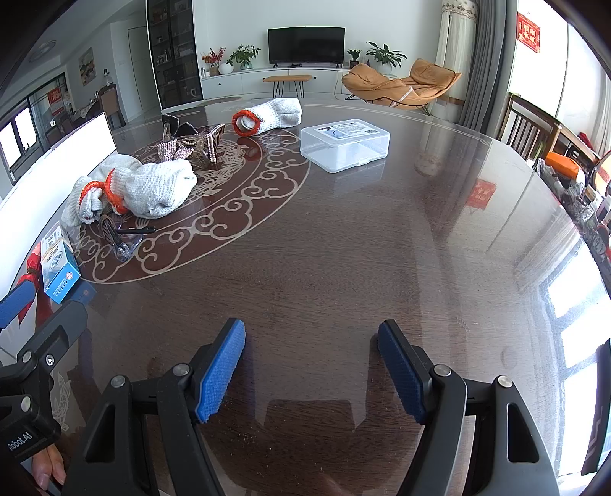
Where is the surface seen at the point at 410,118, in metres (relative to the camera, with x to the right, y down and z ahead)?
(0.196, -0.280, 0.370)

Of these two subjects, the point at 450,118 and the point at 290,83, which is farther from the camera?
the point at 290,83

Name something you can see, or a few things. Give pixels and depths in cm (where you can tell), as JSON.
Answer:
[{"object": "dark round table", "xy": [382, 248], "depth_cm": 15.9}, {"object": "clear plastic box", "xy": [345, 145]}]

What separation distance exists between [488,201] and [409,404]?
251 millimetres

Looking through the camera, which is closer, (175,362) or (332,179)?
(175,362)

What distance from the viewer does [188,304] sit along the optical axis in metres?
0.130

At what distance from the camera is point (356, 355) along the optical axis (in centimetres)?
11.4

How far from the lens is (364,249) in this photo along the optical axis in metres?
0.157

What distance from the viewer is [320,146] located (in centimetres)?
20.8

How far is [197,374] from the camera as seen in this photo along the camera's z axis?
70mm

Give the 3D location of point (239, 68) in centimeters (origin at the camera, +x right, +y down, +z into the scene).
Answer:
(-83.6, -229.7, 199.6)

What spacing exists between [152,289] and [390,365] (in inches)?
5.97

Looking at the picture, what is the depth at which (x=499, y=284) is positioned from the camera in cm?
14.0

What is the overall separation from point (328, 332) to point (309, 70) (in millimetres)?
2721

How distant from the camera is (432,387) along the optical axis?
6.6cm

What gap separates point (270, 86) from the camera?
6.825 ft

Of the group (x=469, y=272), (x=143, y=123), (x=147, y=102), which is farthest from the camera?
(x=147, y=102)

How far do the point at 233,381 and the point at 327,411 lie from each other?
0.049 m
